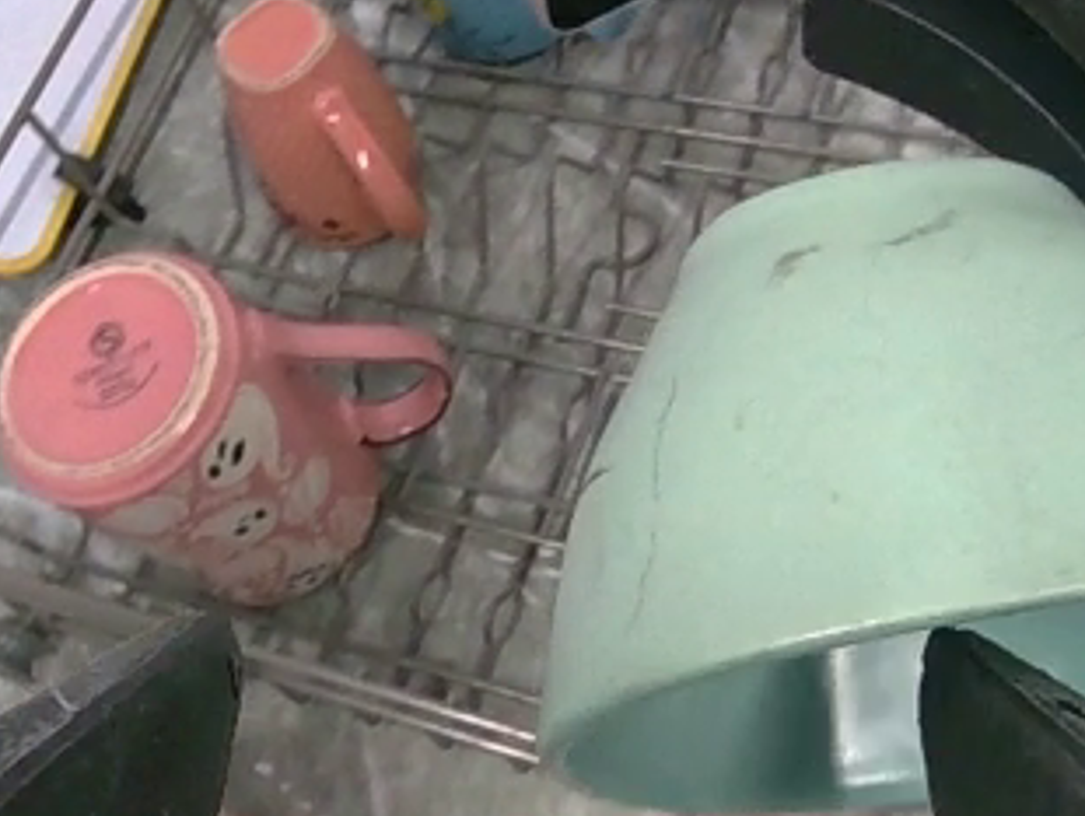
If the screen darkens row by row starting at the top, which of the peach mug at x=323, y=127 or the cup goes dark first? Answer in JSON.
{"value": "the peach mug"}

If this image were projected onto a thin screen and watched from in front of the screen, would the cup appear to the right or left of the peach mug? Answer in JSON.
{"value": "right"}

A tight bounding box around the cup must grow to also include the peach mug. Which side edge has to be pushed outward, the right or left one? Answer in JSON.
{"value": "left"}

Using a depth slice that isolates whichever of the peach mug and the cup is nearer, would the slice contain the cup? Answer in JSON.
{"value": "yes"}

